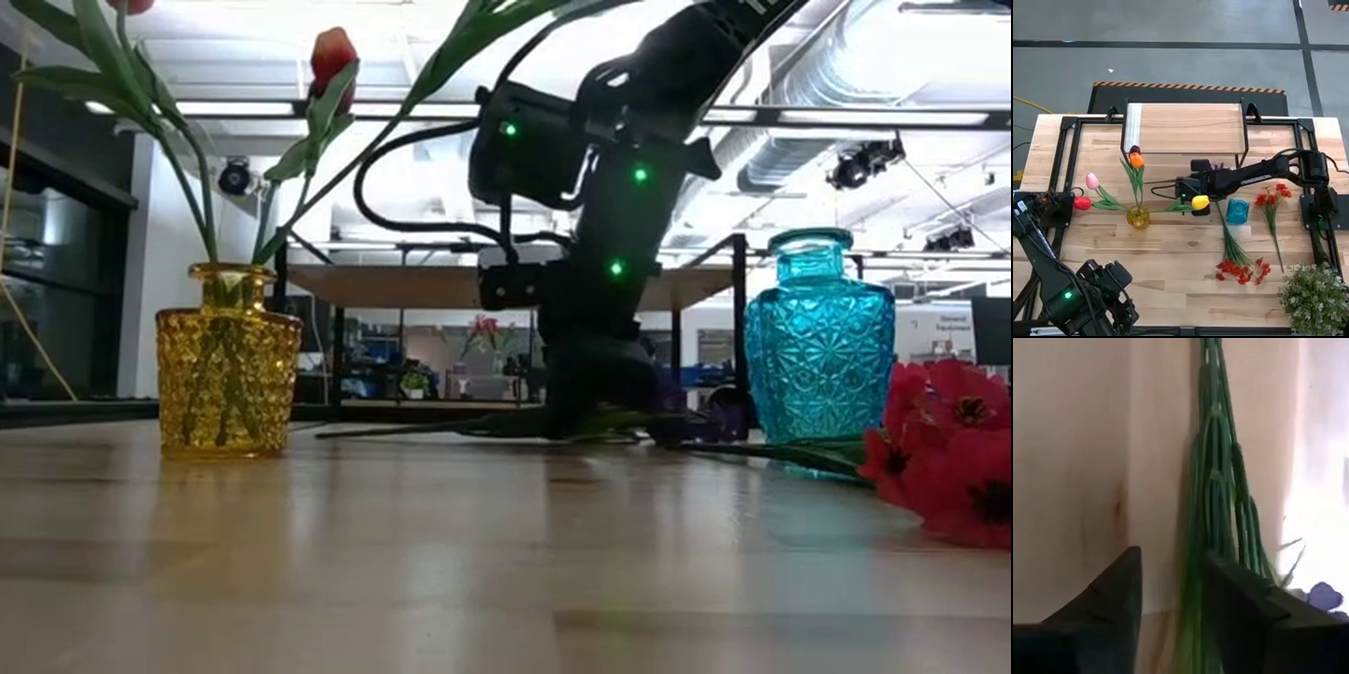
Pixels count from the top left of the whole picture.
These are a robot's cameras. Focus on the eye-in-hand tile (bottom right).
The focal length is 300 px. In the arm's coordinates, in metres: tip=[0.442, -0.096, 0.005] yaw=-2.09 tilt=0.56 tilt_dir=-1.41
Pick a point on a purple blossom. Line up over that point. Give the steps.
Purple blossom: pixel (1323, 595)
Spot straight below the gripper: (1160, 552)
Error right in the picture ≈ 0.109 m
Error up in the picture ≈ -0.033 m
Picture right, in the arm's axes = (cos(yaw), sin(yaw)) = (cos(-2.09), sin(-2.09)) = (-0.496, -0.868)
Picture up, in the arm's axes = (-sin(yaw), cos(yaw)) = (0.868, -0.496)
Move = error right × picture right + error up × picture up = 0.109 × (-0.496, -0.868) + (-0.033) × (0.868, -0.496) = (-0.083, -0.078) m
Goal = tip + move = (0.442, -0.096) + (-0.083, -0.078) = (0.359, -0.174) m
Length of the move = √((-0.083)² + (-0.078)²) = 0.114 m
Lined up before moving (within 0.02 m)? 0.114 ≥ 0.02, so no
